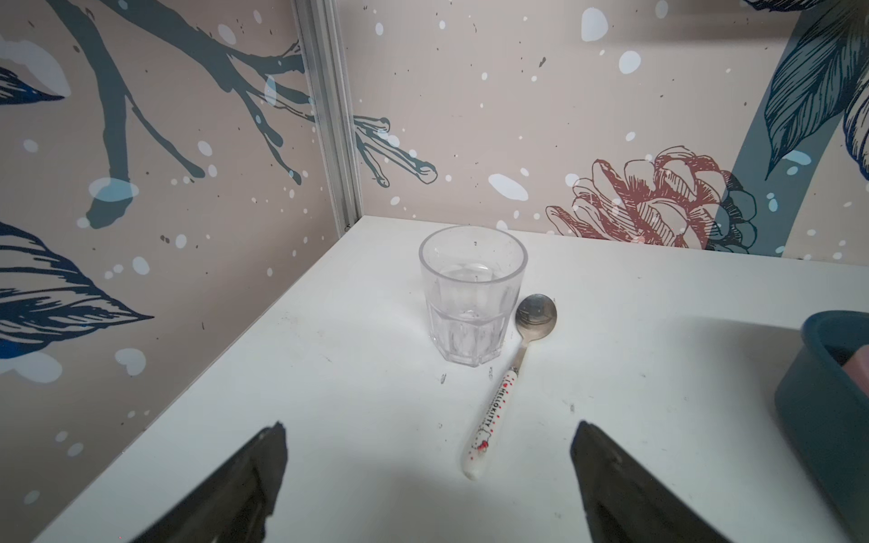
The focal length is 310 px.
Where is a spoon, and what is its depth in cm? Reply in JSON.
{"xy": [535, 311], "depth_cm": 28.3}
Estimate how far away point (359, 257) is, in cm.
40.9
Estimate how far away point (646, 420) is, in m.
0.218
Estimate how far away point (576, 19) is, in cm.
36.8
